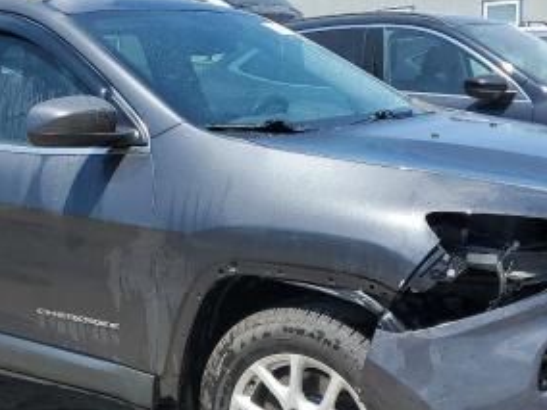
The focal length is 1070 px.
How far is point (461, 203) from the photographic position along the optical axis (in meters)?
3.17

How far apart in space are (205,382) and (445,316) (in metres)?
0.85

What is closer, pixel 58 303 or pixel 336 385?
pixel 336 385

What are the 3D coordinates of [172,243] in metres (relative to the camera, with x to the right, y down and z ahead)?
(-0.34, 0.13, 3.59)

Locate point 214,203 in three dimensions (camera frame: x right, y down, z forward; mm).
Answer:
(-192, -6, 3511)

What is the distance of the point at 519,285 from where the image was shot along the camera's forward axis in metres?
3.16

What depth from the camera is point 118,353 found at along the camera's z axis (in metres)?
3.78

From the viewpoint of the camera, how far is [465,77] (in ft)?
25.2

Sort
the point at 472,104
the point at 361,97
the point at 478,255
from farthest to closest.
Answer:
the point at 472,104, the point at 361,97, the point at 478,255

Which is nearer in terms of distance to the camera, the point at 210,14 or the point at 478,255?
the point at 478,255

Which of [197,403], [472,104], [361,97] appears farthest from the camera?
[472,104]

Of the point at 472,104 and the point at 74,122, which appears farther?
the point at 472,104

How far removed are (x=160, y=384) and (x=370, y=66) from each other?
15.8 feet

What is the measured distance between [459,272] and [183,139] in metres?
1.06

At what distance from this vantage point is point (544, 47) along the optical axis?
823 cm

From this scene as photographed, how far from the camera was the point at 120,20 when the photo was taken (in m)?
4.22

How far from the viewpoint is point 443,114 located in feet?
14.6

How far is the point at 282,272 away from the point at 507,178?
0.74 metres

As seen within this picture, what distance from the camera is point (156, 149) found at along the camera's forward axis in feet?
12.1

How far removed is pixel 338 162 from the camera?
11.1 feet

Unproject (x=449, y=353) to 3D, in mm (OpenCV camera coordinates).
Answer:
(496, 419, 3041)

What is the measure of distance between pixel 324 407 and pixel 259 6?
807cm

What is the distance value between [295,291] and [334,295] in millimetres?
228
